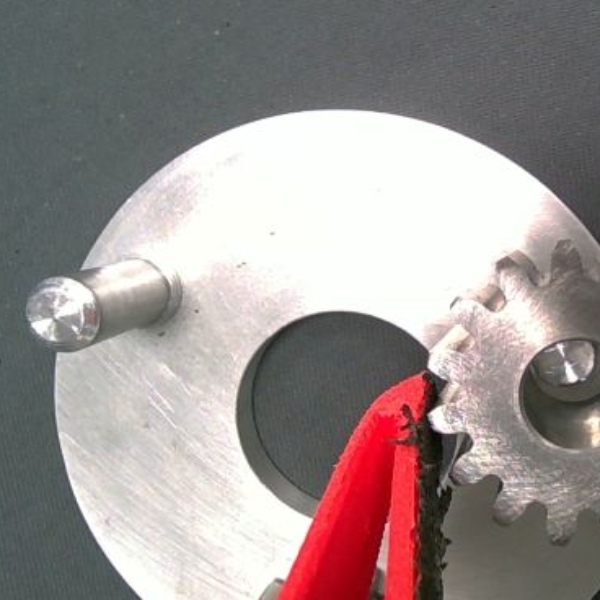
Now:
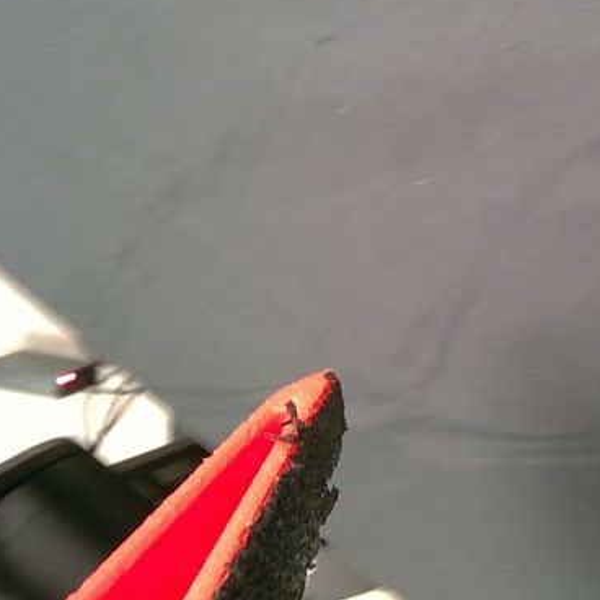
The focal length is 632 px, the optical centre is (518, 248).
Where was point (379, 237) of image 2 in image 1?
out of view
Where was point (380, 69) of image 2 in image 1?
out of view
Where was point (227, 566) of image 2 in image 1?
on the gripper
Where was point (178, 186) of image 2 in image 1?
out of view
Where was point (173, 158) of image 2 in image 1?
out of view
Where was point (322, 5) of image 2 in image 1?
out of view
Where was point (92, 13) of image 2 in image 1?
out of view
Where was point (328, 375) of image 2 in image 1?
on the gripper
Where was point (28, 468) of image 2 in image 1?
out of view
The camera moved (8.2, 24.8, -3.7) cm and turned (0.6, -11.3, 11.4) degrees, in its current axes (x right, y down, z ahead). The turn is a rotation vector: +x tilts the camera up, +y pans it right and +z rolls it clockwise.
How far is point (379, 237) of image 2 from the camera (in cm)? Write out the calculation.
In image 1: out of view, so can't triangulate
Depth by eye ≈ 20.6 cm
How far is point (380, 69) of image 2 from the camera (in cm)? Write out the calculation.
In image 1: out of view, so can't triangulate
Depth by eye ≈ 19.7 cm
